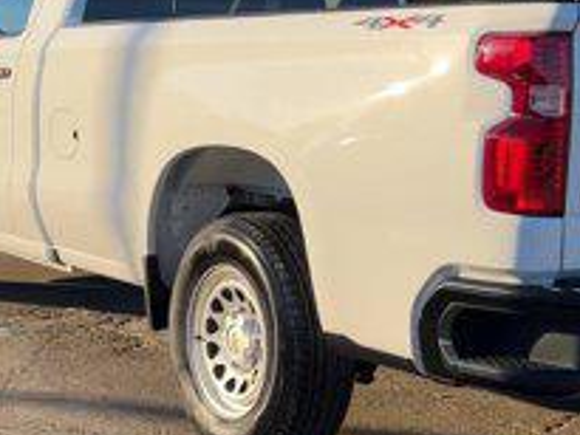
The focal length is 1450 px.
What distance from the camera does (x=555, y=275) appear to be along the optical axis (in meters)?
4.17

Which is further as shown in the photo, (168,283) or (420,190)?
(168,283)

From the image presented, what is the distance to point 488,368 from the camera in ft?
14.0

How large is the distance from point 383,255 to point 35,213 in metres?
2.41

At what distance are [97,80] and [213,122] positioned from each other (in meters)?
0.91

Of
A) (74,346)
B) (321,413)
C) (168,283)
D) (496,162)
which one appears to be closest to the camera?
(496,162)

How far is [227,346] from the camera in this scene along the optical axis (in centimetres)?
528

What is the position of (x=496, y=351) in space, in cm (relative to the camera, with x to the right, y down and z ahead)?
(60, 39, 429)

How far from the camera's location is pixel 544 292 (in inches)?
162

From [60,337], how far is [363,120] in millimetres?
3067

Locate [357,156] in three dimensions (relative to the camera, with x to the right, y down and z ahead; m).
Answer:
(0.21, -0.19, 4.55)

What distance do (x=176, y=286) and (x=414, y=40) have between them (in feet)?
5.15

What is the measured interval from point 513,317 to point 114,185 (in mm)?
2155

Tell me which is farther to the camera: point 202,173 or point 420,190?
point 202,173

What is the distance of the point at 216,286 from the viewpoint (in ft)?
17.3

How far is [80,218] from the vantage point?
6.11 m

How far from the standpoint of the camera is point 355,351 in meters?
4.68

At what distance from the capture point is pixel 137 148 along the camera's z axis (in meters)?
5.66

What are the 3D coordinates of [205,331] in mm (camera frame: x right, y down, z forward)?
(-315, 422, 5374)

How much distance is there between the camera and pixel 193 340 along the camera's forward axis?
542 cm

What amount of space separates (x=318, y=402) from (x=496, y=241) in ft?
3.59

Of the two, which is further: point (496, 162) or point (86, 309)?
point (86, 309)

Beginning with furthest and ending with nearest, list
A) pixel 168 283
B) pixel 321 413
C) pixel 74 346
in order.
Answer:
pixel 74 346 > pixel 168 283 > pixel 321 413
